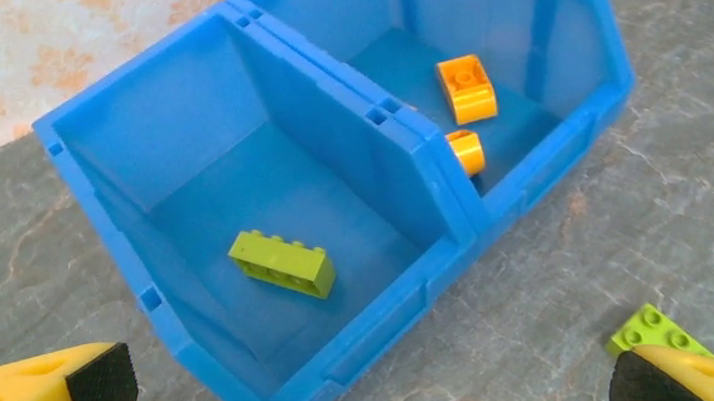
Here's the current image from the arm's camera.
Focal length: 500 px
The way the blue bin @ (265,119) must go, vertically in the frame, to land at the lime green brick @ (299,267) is down.
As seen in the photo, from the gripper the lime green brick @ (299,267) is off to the left.
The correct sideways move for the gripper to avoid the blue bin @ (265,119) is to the right.
